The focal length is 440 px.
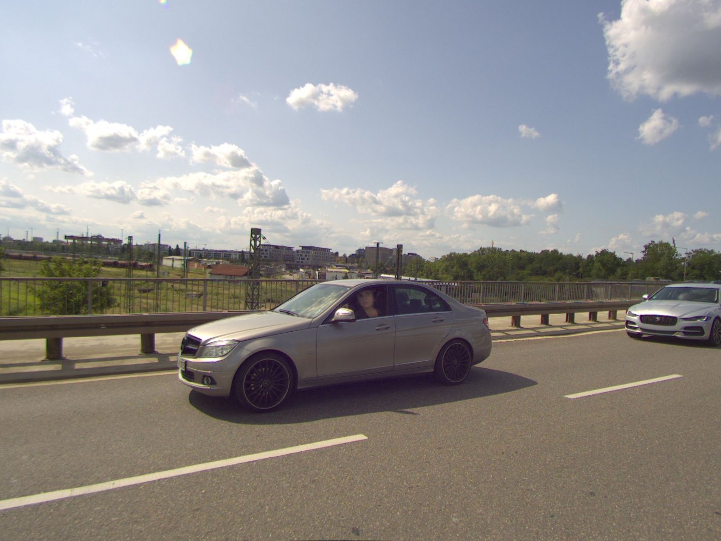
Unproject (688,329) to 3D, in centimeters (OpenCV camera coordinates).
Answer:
(757, 131, 1058)

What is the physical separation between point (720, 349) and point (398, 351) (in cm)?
796

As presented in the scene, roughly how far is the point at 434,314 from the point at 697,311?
851 centimetres

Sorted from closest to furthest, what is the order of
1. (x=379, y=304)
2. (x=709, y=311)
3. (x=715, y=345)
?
1. (x=379, y=304)
2. (x=715, y=345)
3. (x=709, y=311)

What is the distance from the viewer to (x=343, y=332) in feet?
17.2

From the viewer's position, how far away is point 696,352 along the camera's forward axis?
9178mm

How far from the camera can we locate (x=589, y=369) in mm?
7320

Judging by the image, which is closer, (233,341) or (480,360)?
(233,341)

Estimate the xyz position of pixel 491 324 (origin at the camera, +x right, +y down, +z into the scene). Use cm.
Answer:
(194, 77, 669)

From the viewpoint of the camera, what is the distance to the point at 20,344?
23.4 feet

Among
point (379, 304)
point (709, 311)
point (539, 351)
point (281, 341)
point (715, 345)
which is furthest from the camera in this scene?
point (709, 311)

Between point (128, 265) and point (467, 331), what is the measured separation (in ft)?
211

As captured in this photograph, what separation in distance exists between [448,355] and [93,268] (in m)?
21.7

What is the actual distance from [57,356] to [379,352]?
5021mm

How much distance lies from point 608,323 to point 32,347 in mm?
14484

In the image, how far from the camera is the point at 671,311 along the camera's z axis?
1121 centimetres

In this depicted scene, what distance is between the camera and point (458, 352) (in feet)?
21.0

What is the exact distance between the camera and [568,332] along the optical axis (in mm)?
11810

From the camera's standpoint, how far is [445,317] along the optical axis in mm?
6167

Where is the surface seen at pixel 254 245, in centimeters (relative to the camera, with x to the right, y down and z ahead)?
(-520, -121, 2149)

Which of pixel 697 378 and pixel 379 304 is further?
pixel 697 378

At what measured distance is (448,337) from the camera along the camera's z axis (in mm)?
6238
